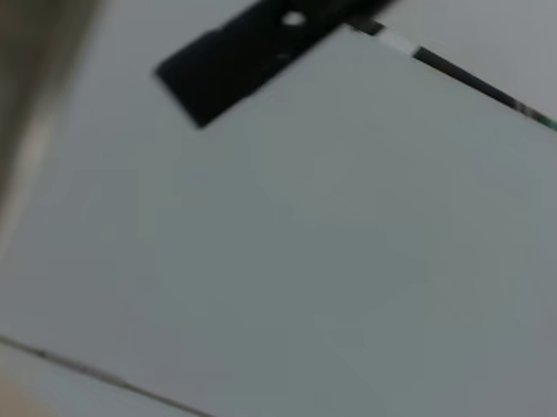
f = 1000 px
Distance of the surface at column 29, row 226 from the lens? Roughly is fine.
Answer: Relative to the camera, the surface at column 29, row 226 sits at a depth of 22in.
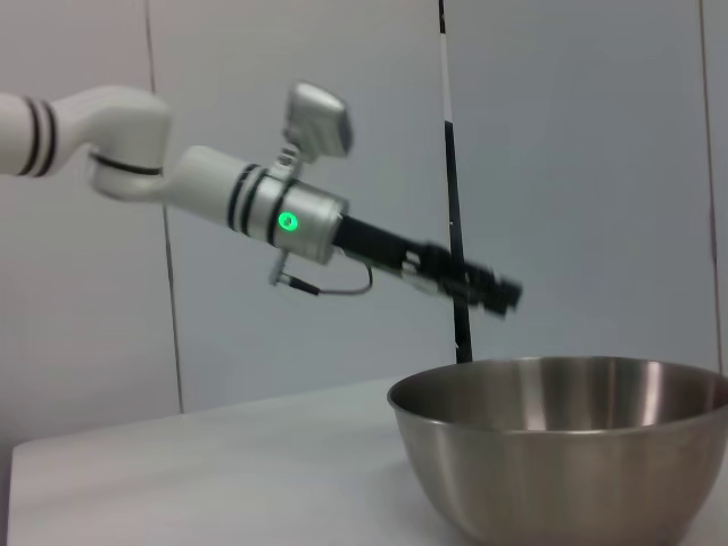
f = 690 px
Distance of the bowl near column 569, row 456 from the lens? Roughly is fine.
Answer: Relative to the camera, the bowl near column 569, row 456 sits at a depth of 13in.
